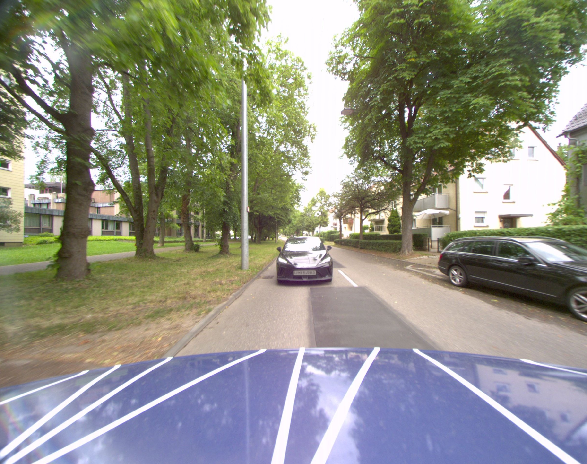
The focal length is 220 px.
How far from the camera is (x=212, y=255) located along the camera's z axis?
680 inches

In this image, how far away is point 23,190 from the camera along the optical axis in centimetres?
2309

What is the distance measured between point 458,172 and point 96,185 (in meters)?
57.2

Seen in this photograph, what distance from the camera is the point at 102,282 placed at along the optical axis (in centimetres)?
731

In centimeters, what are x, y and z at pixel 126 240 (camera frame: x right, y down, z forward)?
(-2267, 119, 3132)

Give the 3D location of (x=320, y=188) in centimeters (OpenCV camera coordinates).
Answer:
(620, -962, 4882)

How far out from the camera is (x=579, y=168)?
10.3 metres

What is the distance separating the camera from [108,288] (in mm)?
6704

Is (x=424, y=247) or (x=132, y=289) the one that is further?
(x=424, y=247)

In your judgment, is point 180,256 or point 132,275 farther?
point 180,256

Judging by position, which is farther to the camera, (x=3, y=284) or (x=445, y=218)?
(x=445, y=218)

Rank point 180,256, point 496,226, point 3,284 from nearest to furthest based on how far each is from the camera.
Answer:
point 3,284, point 180,256, point 496,226

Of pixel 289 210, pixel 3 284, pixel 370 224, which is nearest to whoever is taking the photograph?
pixel 3 284

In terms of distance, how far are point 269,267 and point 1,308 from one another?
8091mm

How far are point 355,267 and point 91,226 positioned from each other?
39.5m

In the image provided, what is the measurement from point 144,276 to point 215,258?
232 inches

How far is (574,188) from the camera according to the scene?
10735mm

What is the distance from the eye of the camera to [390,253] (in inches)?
640

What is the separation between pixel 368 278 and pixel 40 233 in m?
38.9

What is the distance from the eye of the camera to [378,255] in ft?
56.6

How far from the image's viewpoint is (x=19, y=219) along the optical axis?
20103 mm

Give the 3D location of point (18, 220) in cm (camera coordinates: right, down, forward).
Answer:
(-2284, -95, 1958)

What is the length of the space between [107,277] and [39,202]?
48.4m
